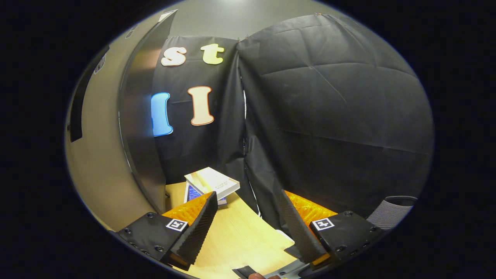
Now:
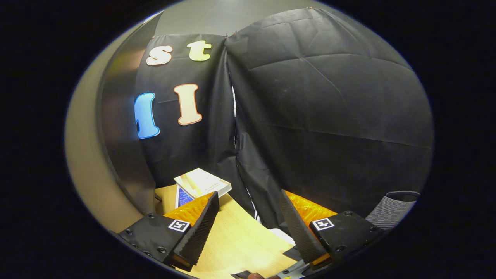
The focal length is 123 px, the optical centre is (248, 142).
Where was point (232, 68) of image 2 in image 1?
[244, 73]
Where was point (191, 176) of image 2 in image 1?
[201, 174]
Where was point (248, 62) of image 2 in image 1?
[260, 68]
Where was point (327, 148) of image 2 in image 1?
[330, 152]
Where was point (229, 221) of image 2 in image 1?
[235, 217]
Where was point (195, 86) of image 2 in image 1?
[208, 89]
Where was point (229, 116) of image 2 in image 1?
[239, 119]
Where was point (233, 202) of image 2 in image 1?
[240, 200]
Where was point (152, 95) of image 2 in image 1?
[167, 95]
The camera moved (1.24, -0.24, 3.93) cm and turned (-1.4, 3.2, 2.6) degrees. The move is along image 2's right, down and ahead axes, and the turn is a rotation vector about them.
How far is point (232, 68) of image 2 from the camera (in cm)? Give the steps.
Same point in image 1: (244, 73)
Lens distortion: too large to triangulate
Estimated depth ≈ 71.0 cm
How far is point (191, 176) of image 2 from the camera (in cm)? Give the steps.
Same point in image 1: (201, 174)
Lens distortion: too large to triangulate
Estimated depth ≈ 55.7 cm
